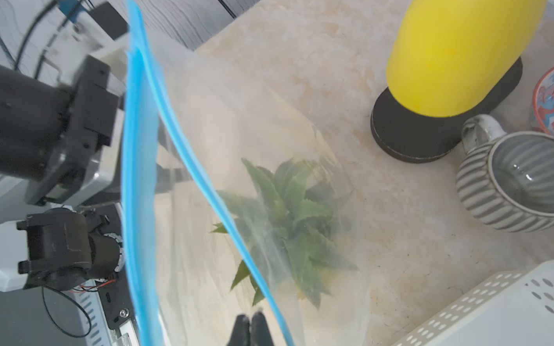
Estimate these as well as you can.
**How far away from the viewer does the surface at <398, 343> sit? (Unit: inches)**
The camera is 12.6 inches from the surface at <398, 343>.

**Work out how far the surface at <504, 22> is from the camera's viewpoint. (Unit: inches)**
Depth: 6.2 inches.

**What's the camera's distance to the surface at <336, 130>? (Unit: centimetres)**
41.6 centimetres.

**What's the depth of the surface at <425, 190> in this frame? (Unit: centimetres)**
37.3 centimetres from the camera.

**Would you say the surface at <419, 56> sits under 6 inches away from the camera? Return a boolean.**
False

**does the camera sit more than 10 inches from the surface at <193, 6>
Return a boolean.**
True

